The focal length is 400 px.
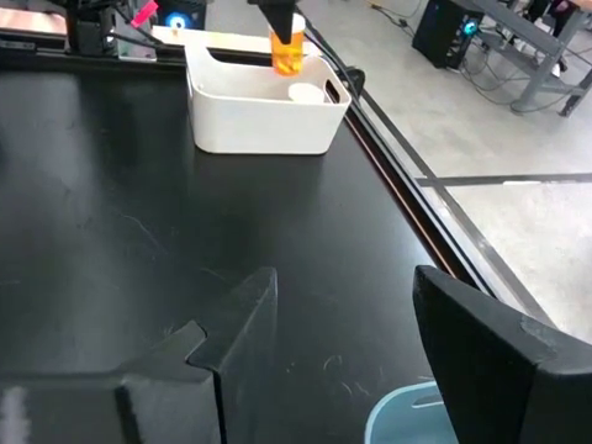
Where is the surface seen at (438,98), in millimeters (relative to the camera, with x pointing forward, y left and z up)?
(2913, -1053, 915)

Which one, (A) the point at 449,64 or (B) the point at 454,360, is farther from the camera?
(A) the point at 449,64

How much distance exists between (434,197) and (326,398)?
6.059 ft

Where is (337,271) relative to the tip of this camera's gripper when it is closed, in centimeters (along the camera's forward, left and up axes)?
(29.5, -2.6, -3.2)

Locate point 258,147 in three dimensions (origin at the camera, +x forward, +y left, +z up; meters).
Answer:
(0.502, 0.046, 0.093)

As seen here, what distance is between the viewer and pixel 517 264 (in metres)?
1.779

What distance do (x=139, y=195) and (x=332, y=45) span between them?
10.432ft

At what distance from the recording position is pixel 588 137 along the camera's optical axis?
9.791ft

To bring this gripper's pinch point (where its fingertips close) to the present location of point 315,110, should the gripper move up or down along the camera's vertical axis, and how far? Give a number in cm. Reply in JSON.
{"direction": "up", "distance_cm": 15.1}

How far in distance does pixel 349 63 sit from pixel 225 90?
2.727 meters

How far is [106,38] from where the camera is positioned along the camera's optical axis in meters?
0.563

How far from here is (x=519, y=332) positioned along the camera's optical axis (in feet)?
0.218

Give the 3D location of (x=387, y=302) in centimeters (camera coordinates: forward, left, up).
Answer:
(38.8, -9.0, -7.9)

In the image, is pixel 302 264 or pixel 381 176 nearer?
pixel 302 264

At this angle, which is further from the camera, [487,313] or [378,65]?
[378,65]

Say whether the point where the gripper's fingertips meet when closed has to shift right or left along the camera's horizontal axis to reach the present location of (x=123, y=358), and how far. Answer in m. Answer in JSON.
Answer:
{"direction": "left", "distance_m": 0.142}

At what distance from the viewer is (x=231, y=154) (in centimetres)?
50.4

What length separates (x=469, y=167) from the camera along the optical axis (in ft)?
7.565

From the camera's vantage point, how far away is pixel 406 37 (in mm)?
3780

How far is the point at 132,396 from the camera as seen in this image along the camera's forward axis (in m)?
0.037

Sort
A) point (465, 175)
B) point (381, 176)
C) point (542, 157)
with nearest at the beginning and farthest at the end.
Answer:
point (381, 176) < point (465, 175) < point (542, 157)

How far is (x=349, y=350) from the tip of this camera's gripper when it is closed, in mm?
254

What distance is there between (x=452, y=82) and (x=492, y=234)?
5.956 feet

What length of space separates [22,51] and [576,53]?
385.1 centimetres

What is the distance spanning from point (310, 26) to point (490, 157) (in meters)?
1.841

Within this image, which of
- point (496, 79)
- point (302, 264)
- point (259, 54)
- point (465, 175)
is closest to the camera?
point (302, 264)

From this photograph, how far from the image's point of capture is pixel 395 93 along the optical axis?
282.6cm
